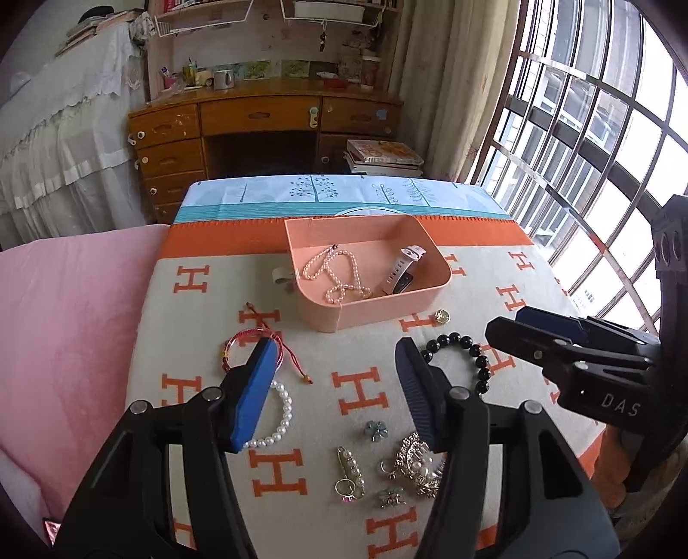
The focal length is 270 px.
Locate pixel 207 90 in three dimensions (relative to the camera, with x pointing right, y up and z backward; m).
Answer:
(-0.588, 0.812, -0.885)

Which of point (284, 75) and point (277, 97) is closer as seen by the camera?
point (277, 97)

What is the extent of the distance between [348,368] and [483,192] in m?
0.547

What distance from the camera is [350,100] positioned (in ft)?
3.002

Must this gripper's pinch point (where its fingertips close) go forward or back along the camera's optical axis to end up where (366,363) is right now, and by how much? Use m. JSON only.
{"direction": "forward", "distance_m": 0.124}

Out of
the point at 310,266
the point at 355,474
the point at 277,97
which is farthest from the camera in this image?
the point at 277,97

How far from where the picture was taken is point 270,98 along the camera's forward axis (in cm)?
85.2

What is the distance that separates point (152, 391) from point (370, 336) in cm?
24.1

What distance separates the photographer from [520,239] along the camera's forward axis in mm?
444

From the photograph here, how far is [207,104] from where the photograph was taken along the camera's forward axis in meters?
0.807

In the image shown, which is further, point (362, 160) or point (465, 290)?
point (362, 160)

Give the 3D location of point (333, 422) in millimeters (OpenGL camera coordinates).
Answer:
(-4, -138, -211)

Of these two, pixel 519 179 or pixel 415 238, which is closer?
pixel 415 238

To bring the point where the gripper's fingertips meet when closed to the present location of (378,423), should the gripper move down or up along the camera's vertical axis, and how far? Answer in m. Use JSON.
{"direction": "down", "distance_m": 0.103}

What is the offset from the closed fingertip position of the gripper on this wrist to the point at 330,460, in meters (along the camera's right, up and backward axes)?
(-0.005, -0.131, -0.056)

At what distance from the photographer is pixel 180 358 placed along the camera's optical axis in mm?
230

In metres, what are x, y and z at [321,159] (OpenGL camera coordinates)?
(-0.069, 0.492, -1.104)

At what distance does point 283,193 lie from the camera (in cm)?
44.5

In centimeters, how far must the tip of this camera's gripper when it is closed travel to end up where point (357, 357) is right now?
14.0

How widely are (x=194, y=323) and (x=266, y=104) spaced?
94.4cm

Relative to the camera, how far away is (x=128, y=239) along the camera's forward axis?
0.496m

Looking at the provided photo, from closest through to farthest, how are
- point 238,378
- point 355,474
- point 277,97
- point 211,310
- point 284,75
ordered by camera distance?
point 238,378, point 355,474, point 211,310, point 277,97, point 284,75

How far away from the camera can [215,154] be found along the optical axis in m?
1.053

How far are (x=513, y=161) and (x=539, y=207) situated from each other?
0.193 m

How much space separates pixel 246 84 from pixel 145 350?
1.285 meters

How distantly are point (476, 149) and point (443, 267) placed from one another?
22.36 inches

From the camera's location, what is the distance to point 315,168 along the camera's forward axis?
3.725ft
